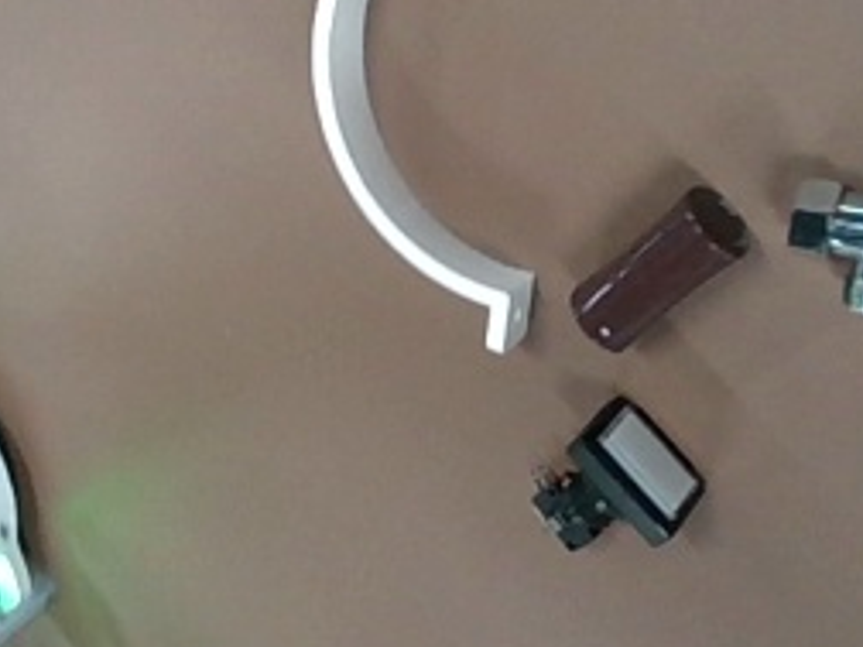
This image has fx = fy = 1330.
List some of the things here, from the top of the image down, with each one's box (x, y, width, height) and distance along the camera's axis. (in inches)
- dark brown cylinder: [572, 185, 178, 168], 17.4 in
- small black electronic component: [531, 397, 174, 154], 19.4 in

